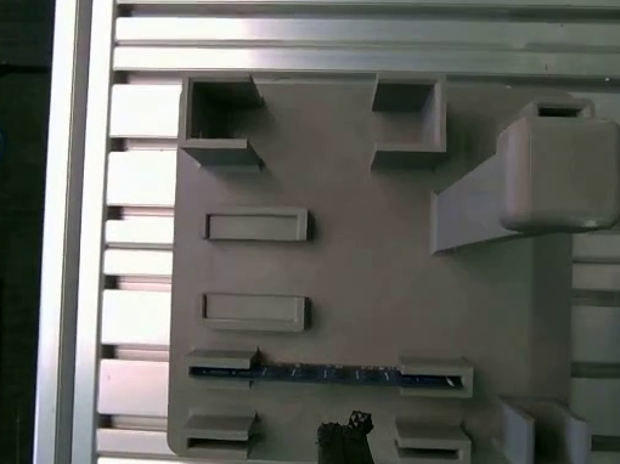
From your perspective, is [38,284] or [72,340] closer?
[72,340]

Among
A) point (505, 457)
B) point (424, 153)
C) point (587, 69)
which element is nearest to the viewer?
point (424, 153)

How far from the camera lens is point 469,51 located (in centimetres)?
27.5

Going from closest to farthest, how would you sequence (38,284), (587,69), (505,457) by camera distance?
(505,457), (587,69), (38,284)

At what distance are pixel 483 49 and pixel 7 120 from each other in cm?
120.3

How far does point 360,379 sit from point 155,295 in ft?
0.408

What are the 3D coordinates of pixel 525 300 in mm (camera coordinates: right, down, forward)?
(116, 37, 257)

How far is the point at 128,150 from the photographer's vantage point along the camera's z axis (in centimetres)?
28.4

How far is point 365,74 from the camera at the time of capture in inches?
10.86

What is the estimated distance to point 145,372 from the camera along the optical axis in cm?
26.9

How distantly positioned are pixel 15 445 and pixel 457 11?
4.169 ft

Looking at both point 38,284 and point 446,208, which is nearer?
point 446,208

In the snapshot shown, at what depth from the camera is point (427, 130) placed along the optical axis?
0.813 ft

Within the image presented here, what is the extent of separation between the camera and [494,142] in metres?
0.264

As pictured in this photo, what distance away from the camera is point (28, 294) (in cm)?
111.1

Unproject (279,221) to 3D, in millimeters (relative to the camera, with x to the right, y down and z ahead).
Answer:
(-16, -5, 256)

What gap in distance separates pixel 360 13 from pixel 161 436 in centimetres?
26.8

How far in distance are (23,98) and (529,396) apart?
126.5 centimetres

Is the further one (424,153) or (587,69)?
(587,69)

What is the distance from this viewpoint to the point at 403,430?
241 millimetres

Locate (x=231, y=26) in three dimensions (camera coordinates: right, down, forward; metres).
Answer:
(-0.045, -0.119, 0.284)

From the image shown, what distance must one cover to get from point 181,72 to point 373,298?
0.557 feet

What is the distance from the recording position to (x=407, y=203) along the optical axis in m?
0.262
